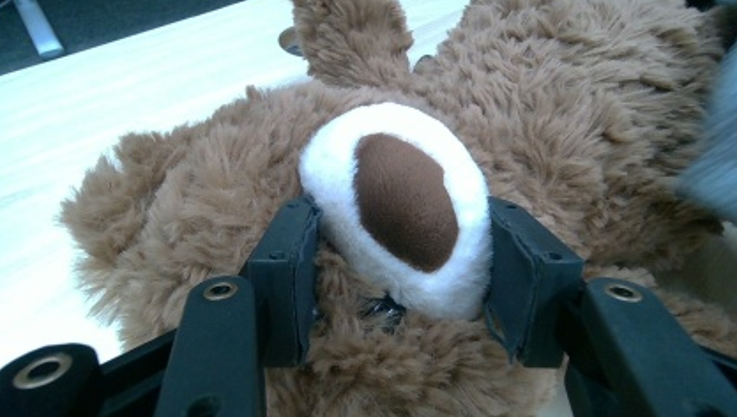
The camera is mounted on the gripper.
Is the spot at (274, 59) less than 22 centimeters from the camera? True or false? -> false
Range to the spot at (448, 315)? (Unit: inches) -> approx. 3.6 inches
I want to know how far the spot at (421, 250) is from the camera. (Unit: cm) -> approx. 9.1 centimeters
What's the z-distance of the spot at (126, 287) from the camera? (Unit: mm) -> approx. 93 millimeters
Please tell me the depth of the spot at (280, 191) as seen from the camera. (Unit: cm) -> approx. 9.7 centimeters
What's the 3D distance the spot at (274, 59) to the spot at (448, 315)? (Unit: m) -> approx. 0.260 meters
